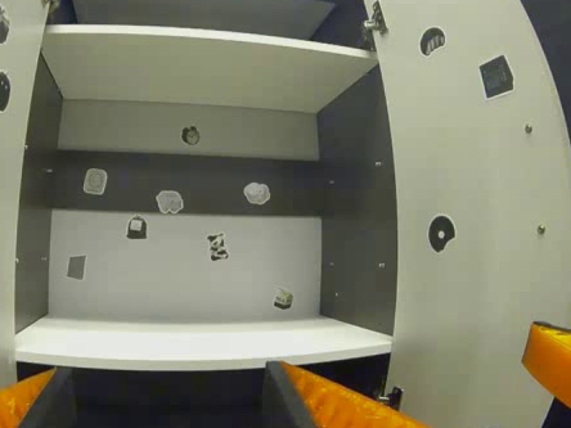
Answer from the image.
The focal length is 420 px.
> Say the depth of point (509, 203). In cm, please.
35.2 centimetres
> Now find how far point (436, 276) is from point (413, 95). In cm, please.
25.2 centimetres
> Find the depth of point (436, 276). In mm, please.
453 millimetres
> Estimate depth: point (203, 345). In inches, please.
19.9 inches
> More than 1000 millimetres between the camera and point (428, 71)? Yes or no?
No
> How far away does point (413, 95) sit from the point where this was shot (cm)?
49.8 centimetres
